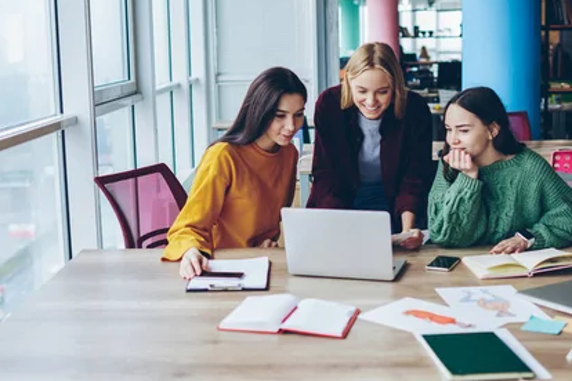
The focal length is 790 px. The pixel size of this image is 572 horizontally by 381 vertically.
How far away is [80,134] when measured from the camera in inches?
139

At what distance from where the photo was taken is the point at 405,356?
1790mm

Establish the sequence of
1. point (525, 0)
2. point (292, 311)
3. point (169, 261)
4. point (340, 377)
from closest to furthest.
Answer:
point (340, 377) < point (292, 311) < point (169, 261) < point (525, 0)

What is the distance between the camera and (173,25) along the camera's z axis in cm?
685

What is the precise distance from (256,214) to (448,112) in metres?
0.79

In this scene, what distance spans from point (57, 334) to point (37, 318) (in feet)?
0.50

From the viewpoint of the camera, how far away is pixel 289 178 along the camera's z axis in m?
3.06

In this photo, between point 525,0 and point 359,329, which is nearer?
point 359,329

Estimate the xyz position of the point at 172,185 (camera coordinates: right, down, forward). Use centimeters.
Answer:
(-47, -2, 327)

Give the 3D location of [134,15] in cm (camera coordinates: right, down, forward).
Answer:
(-91, -105, 468)

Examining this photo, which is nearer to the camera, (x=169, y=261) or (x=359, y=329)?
(x=359, y=329)

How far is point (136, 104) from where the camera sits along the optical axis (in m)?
4.89

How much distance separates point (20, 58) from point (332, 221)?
162cm

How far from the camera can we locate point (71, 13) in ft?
11.3

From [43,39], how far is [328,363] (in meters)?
2.30

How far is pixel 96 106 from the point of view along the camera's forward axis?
12.3 ft

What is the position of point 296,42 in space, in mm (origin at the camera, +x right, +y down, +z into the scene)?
(100, -1438, 7614)

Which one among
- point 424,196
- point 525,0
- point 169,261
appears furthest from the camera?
point 525,0

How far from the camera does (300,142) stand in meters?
5.41

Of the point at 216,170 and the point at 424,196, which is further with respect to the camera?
the point at 424,196

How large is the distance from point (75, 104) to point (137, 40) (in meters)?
1.35

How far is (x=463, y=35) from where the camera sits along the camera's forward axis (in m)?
6.65

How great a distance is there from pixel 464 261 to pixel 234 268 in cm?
72
